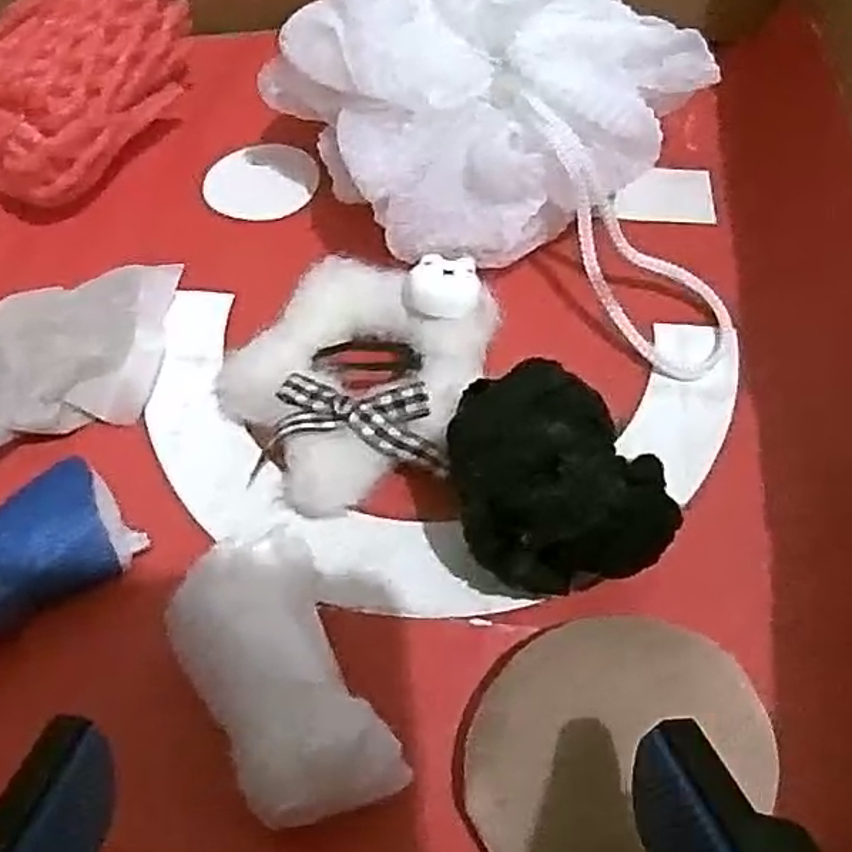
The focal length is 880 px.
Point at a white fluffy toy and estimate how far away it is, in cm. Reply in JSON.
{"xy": [339, 439], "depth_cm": 17.1}
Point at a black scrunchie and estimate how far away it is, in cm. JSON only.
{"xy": [560, 516], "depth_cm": 13.9}
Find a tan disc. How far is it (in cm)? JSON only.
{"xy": [553, 735], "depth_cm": 14.5}
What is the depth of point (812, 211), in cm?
18.2
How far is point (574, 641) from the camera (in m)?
0.15
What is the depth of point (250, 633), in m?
0.15
